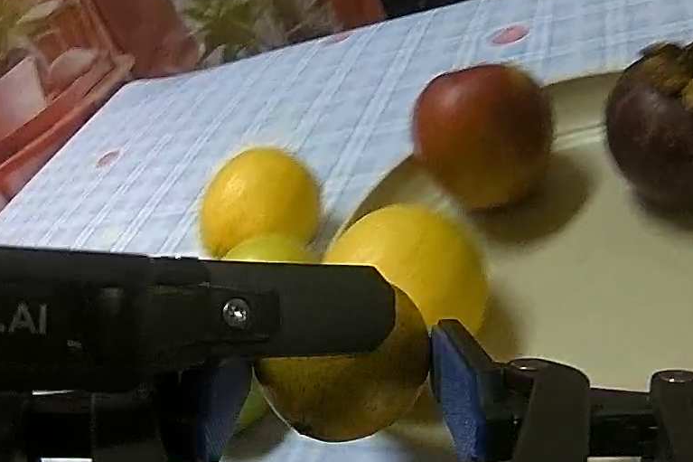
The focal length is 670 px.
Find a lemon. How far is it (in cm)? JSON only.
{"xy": [263, 190], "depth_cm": 30.2}
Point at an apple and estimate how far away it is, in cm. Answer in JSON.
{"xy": [479, 121], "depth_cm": 24.7}
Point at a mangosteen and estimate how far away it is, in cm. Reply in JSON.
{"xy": [680, 121], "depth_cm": 20.3}
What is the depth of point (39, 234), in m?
0.505
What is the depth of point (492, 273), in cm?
25.0
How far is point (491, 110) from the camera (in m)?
0.247
